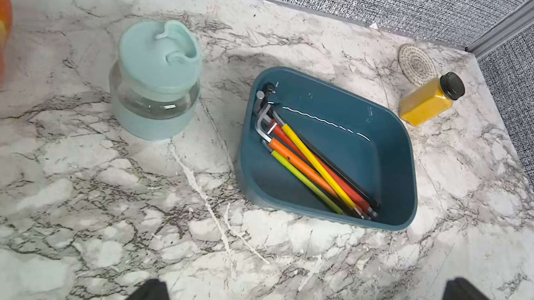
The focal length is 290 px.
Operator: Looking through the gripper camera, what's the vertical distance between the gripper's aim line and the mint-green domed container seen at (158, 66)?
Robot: 2.3 cm up.
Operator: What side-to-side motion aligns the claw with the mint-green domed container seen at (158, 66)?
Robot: 11.7 cm to the left.
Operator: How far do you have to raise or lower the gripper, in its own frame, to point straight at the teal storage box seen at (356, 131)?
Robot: 12.0 cm down.
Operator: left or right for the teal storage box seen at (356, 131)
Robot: Right.
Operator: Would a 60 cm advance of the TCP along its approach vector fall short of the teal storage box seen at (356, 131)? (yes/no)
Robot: No.
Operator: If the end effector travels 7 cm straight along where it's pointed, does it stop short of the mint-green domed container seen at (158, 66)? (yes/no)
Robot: Yes.
